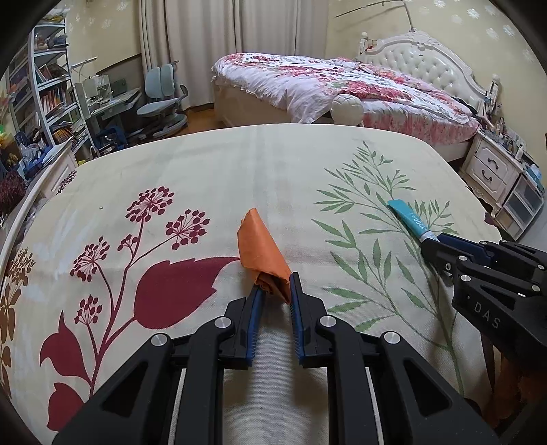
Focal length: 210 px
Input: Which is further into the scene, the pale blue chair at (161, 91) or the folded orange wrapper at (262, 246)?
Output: the pale blue chair
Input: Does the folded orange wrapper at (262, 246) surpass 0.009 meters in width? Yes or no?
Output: yes
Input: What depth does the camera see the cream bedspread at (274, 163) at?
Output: 0.228 meters
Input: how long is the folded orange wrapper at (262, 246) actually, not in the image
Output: 0.051 meters
